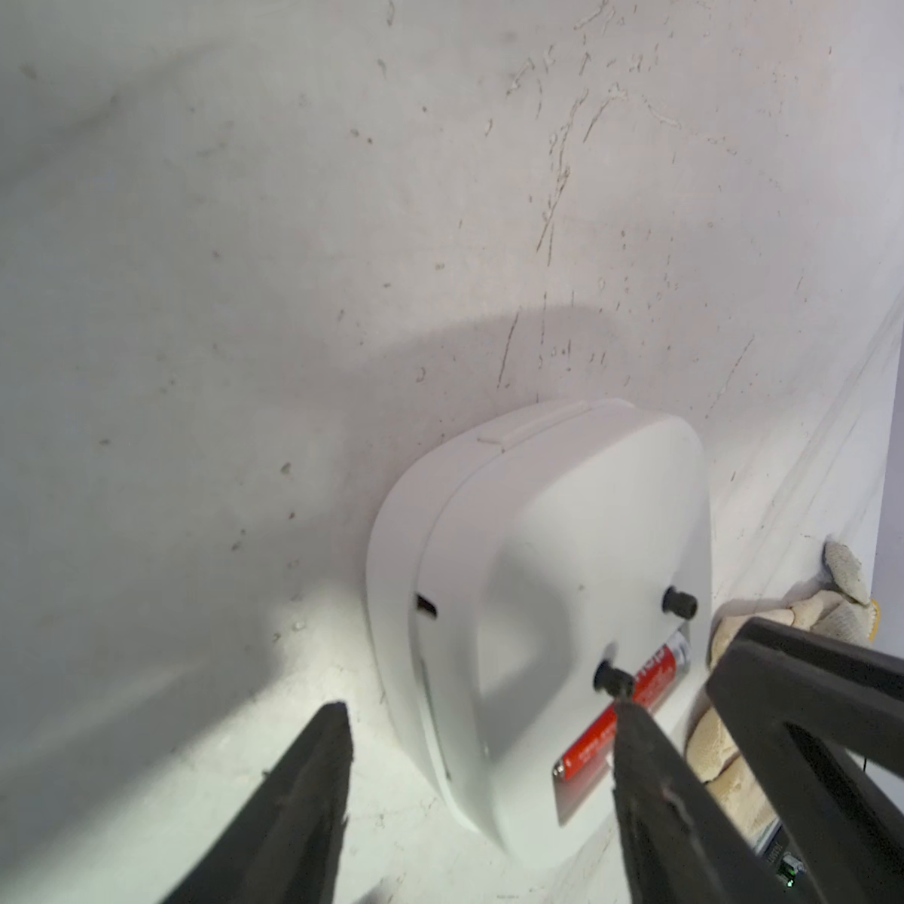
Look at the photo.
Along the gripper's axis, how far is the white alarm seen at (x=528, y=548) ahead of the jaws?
0.013 meters
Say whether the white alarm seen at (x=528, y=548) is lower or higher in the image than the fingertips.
higher
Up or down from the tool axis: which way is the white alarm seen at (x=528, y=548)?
up
